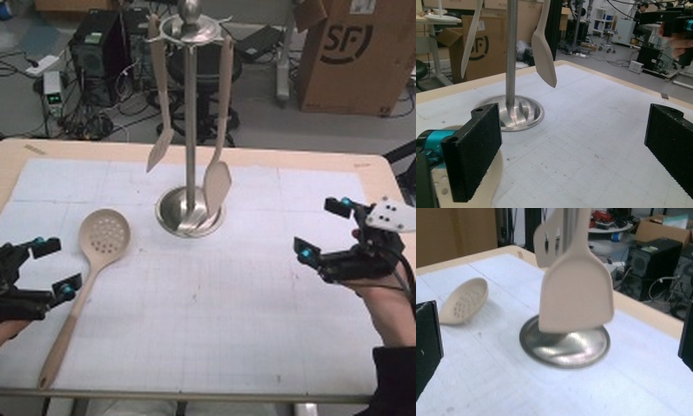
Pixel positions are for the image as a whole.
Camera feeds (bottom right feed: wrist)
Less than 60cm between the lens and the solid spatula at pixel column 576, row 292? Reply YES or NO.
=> YES
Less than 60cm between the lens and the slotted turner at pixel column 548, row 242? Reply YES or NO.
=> YES
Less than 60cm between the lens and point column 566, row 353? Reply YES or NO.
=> YES
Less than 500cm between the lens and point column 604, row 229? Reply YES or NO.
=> YES
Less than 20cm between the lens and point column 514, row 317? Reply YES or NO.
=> NO
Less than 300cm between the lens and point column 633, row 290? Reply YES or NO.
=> YES
